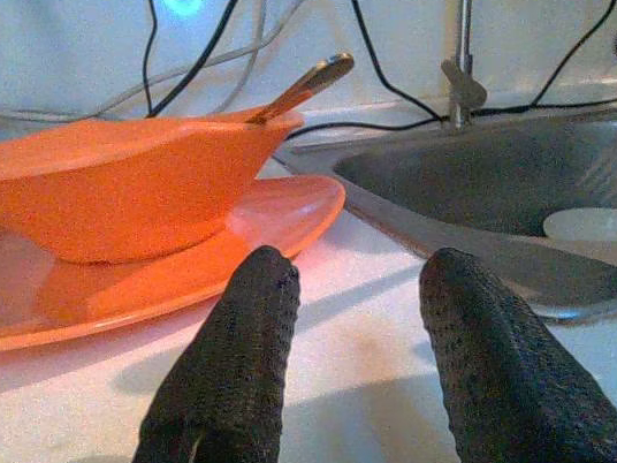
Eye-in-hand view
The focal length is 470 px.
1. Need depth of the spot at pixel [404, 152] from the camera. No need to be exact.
53 cm
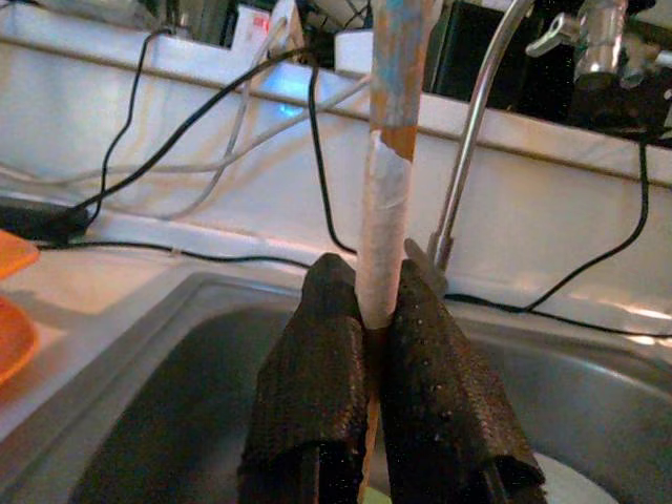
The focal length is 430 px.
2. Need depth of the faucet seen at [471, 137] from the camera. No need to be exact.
43 cm
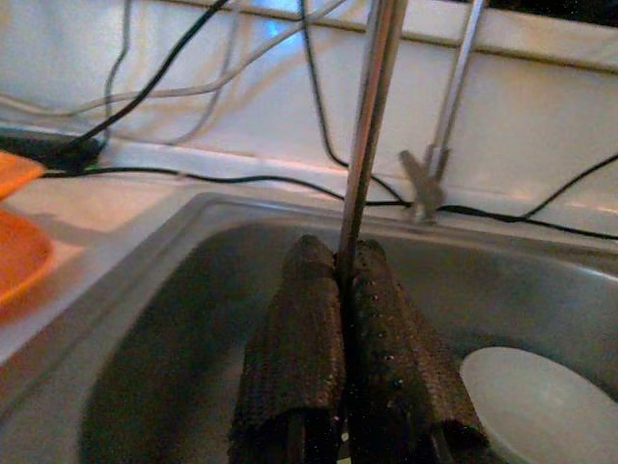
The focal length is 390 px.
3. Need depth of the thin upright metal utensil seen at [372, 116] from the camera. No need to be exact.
7 cm
